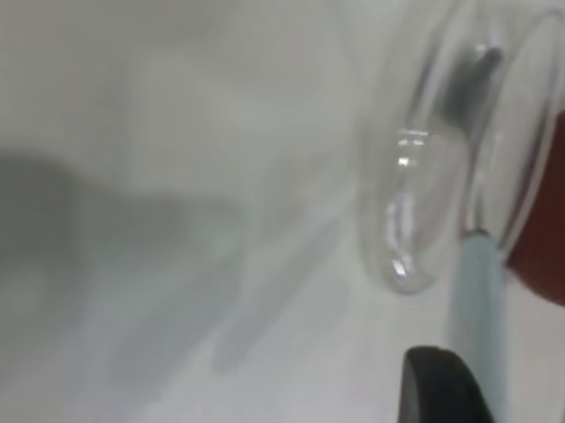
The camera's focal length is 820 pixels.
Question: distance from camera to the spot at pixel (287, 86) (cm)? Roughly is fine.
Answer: 15 centimetres, roughly.

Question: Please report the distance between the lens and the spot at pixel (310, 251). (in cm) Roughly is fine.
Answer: About 18 centimetres.

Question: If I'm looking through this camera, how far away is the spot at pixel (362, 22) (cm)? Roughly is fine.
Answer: Approximately 17 centimetres.

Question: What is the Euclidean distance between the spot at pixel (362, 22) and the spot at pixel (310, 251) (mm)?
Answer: approx 50 millimetres

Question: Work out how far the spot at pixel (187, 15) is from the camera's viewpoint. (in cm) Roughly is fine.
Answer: Roughly 12 centimetres from the viewpoint.

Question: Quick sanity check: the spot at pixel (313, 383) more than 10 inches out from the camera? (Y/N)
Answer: N

